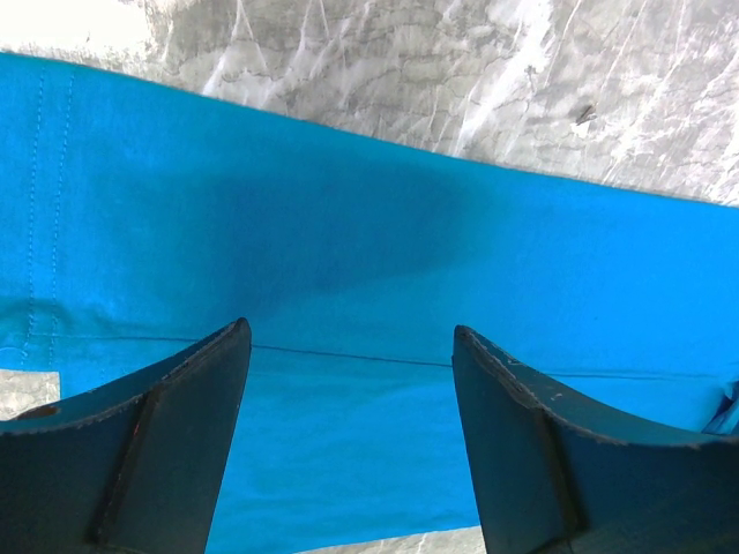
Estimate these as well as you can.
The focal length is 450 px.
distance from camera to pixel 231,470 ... 206 millimetres
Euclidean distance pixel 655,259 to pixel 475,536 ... 205 millimetres
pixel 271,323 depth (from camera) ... 180 millimetres
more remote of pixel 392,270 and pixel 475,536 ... Pixel 475,536
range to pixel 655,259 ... 230 millimetres
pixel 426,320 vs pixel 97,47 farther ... Pixel 426,320
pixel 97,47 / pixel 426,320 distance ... 153 millimetres
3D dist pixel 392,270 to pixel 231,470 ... 118 millimetres
